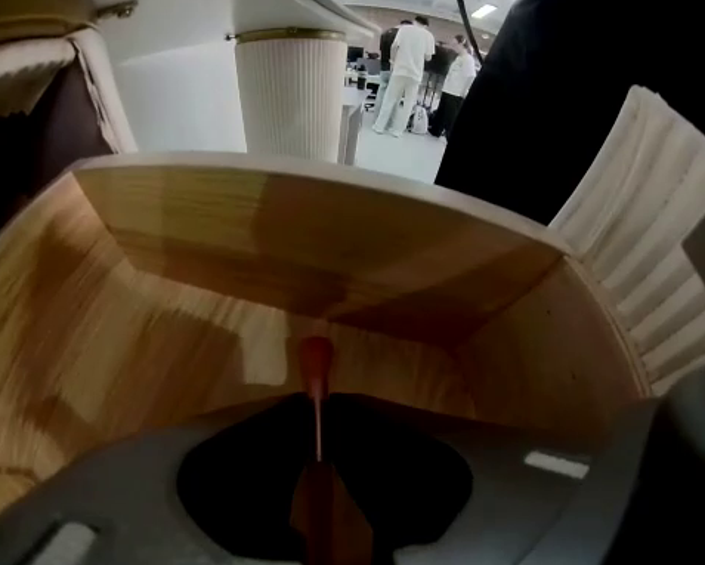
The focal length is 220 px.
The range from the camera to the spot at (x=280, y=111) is 459 mm.
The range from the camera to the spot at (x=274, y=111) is 459 mm.
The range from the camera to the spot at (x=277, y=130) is 498 mm.
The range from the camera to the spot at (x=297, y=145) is 542 mm.
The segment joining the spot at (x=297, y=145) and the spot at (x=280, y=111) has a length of 103 mm.
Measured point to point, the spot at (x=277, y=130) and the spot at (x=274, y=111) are 51 mm apart.
